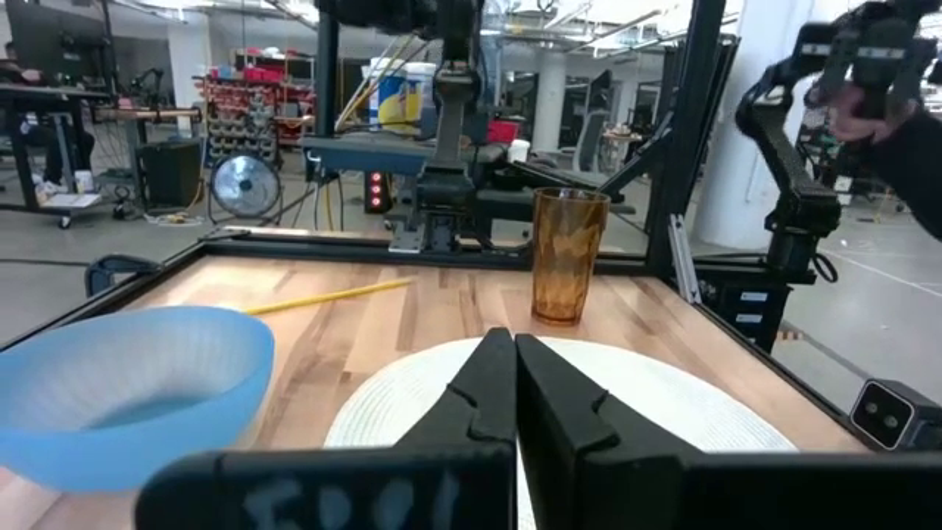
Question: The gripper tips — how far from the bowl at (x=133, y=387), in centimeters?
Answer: around 33.1 cm

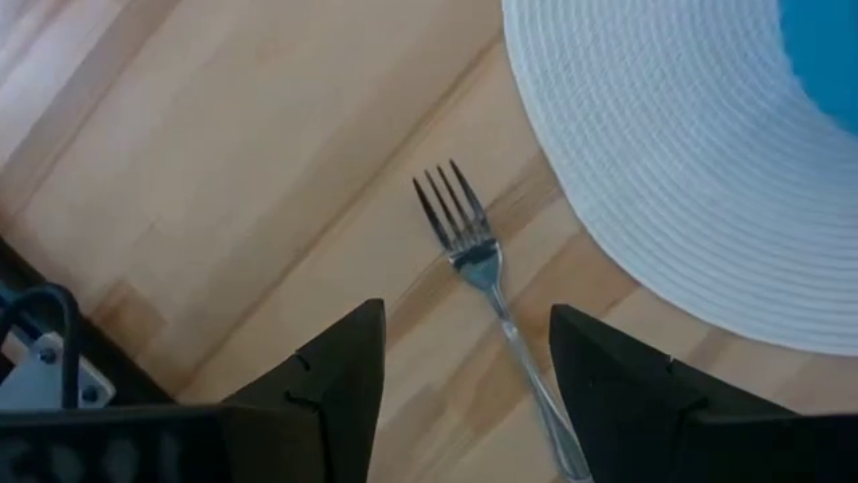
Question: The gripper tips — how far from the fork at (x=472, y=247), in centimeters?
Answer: around 13.0 cm

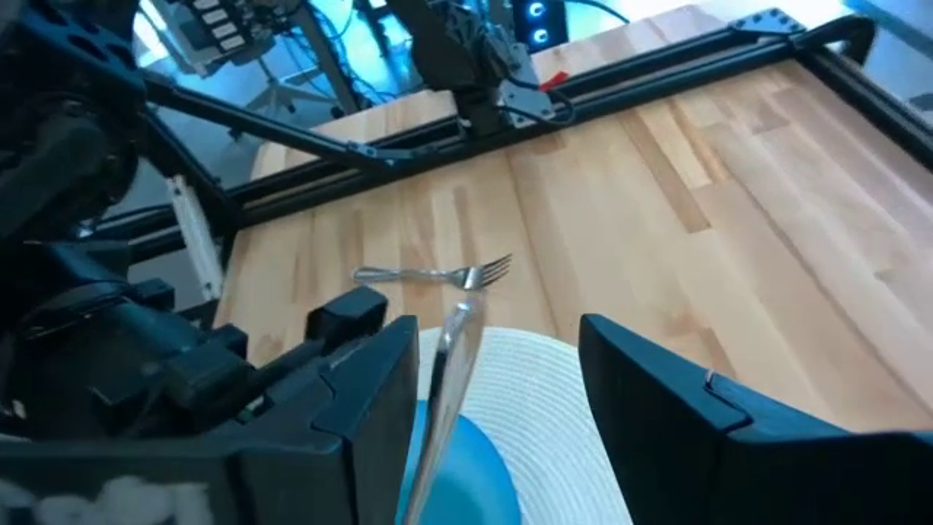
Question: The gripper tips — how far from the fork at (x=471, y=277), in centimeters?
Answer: around 36.6 cm

